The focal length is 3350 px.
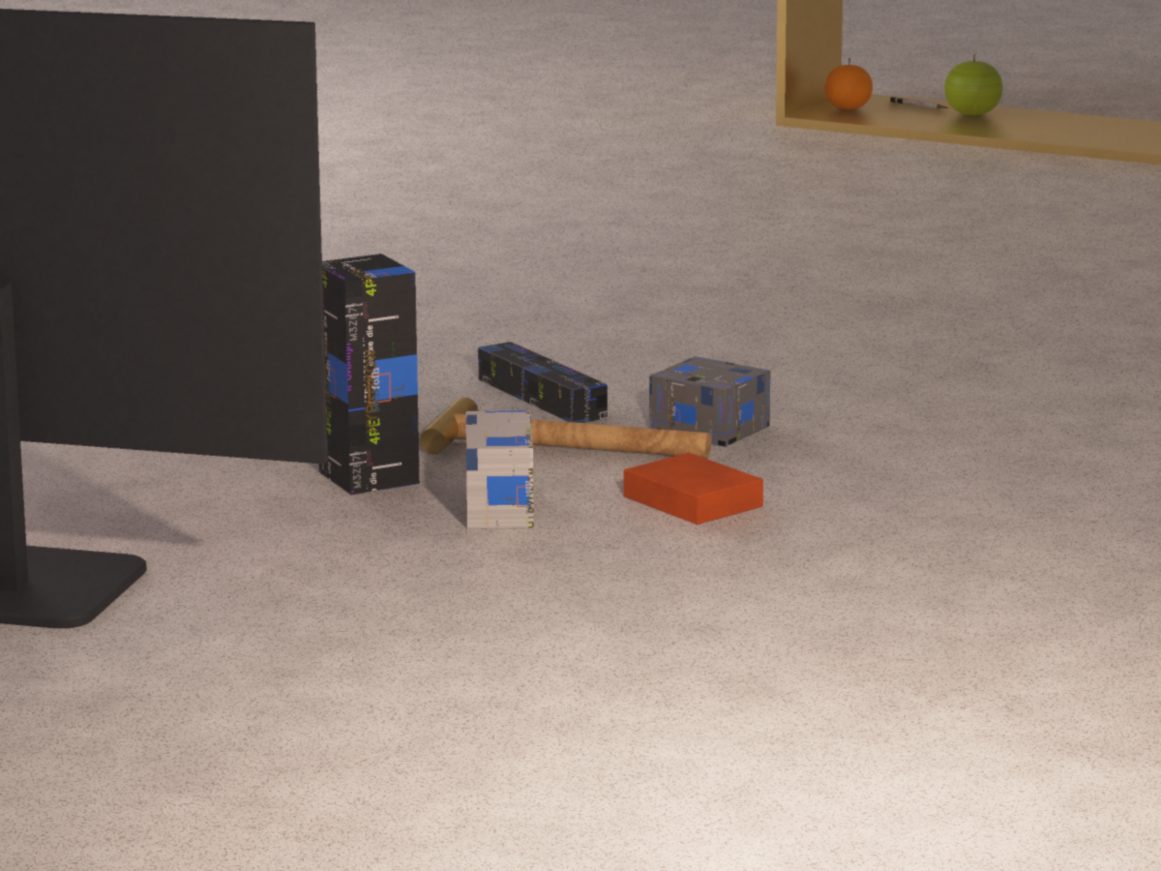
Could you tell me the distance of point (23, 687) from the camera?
8.896ft

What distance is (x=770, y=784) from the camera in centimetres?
251.8

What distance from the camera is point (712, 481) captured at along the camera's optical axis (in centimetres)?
312.1

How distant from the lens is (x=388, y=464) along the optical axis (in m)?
3.185

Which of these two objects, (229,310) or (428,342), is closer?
(229,310)

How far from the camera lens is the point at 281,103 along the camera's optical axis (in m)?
2.734

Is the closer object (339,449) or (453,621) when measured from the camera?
(453,621)

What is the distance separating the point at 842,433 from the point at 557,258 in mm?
759

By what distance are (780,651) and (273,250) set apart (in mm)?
536

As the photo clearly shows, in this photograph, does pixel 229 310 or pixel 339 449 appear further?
pixel 339 449

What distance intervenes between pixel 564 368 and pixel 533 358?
49 millimetres

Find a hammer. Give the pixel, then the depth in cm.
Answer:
[573,435], 329.6 cm

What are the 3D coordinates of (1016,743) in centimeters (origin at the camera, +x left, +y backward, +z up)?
(-33.7, -259.1, -23.9)

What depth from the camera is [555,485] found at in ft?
10.503

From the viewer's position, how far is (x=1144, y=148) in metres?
4.526

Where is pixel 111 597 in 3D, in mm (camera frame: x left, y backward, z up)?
(405, -2891, -140)

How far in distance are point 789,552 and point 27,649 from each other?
0.691 m

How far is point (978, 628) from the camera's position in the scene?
111.41 inches
